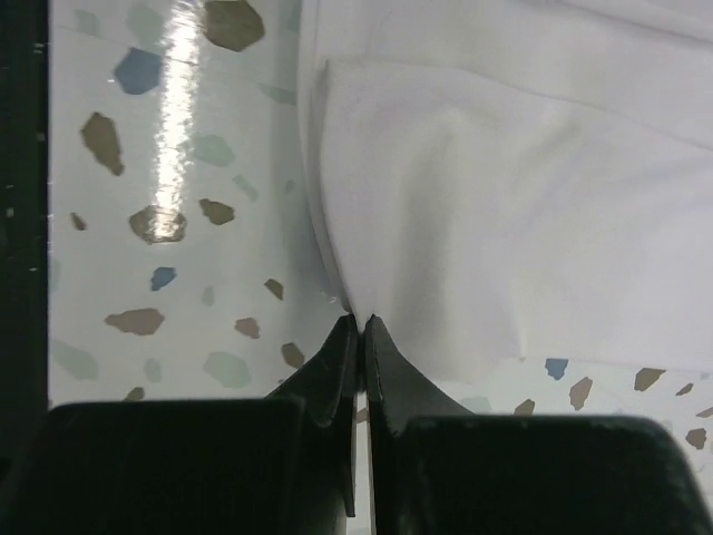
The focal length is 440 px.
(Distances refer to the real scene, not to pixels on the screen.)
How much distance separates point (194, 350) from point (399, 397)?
4.81 inches

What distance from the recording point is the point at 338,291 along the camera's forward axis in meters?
0.176

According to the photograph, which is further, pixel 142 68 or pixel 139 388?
pixel 139 388

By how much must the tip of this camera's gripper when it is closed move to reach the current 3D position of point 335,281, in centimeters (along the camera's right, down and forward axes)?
(-1.0, -1.5, 2.5)

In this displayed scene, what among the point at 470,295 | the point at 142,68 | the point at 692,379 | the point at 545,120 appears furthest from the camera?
the point at 692,379

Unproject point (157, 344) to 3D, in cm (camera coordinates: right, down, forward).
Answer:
(-8.2, 2.8, 17.2)

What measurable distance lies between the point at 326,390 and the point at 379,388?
10 millimetres

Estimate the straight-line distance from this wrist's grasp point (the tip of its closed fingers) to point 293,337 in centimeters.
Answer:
4.3

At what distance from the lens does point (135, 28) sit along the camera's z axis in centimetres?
13.0

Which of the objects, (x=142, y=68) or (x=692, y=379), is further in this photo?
(x=692, y=379)

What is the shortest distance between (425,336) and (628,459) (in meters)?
0.148

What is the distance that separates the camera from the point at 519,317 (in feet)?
0.625

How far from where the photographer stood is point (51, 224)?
14.7cm

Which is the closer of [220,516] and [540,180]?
[220,516]

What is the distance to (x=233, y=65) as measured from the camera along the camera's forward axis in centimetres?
13.8

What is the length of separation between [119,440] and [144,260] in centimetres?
14.1

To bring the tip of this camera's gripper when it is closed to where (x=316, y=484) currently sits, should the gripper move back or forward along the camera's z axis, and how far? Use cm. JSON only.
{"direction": "back", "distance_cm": 9.7}

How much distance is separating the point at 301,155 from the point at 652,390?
21.8 cm

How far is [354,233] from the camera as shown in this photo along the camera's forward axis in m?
0.159

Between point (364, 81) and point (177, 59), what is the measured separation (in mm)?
59

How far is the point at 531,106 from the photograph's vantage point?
0.153 m

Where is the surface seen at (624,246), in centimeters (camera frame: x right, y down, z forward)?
(10.9, -1.2, 18.3)

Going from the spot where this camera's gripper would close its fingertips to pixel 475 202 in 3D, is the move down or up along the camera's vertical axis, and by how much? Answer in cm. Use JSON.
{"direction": "up", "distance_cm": 4.5}

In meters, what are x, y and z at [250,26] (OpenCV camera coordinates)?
(-0.036, -0.077, 0.134)

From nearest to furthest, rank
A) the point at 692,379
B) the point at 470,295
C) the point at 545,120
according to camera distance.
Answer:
1. the point at 545,120
2. the point at 470,295
3. the point at 692,379

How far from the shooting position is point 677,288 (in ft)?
0.651

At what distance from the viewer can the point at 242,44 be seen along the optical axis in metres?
0.136
